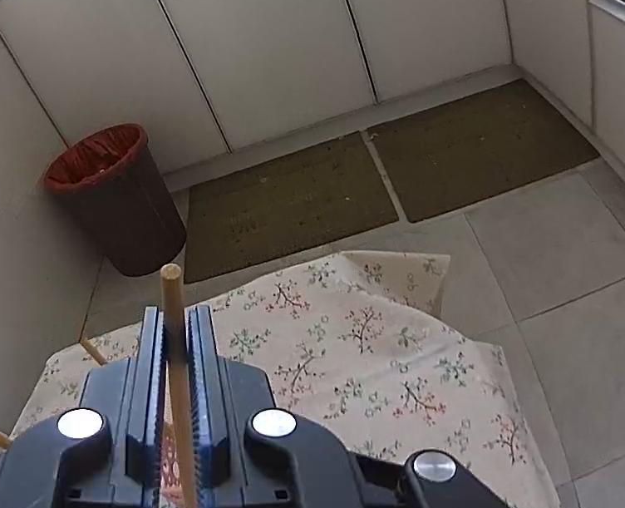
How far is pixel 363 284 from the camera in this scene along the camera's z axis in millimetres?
630

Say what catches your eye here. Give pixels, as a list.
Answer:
- paler wooden chopstick (172, 307)

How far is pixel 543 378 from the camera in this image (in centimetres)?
74.3

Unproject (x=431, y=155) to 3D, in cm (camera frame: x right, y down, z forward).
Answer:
(29.5, -22.8, 120.4)

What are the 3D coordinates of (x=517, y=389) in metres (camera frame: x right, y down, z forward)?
(0.332, 0.213, 0.745)

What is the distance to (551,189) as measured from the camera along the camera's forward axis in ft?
3.314

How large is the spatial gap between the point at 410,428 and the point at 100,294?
3.034 ft

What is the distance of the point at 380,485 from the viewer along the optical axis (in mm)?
77

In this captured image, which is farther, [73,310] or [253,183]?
[253,183]

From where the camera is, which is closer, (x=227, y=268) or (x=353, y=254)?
(x=353, y=254)

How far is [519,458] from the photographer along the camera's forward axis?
42.9 cm

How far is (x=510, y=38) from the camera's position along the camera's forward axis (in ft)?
3.899

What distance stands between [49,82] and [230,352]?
2.959 feet

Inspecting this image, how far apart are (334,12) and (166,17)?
0.387m

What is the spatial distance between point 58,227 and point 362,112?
816 mm

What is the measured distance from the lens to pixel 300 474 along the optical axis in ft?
0.233

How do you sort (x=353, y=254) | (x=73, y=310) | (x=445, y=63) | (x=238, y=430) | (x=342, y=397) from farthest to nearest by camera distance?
(x=445, y=63) > (x=73, y=310) > (x=353, y=254) > (x=342, y=397) > (x=238, y=430)

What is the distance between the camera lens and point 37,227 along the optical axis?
3.306ft
